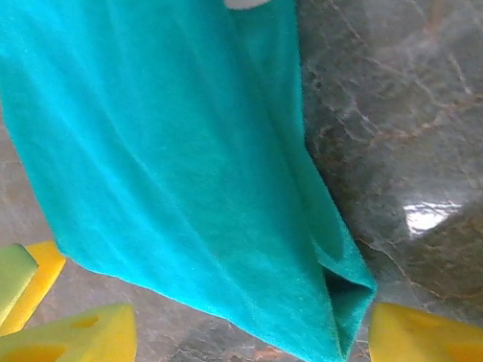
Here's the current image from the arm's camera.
After a 0.009 m push forward along its pointing axis, is the end effector still shy of the teal t-shirt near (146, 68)? Write 1 for yes and 0 for no.
1
What horizontal-and-vertical displacement aligns the gripper with the teal t-shirt? No need to be exact.
Move the gripper 0.02 m to the left and 0.06 m up.
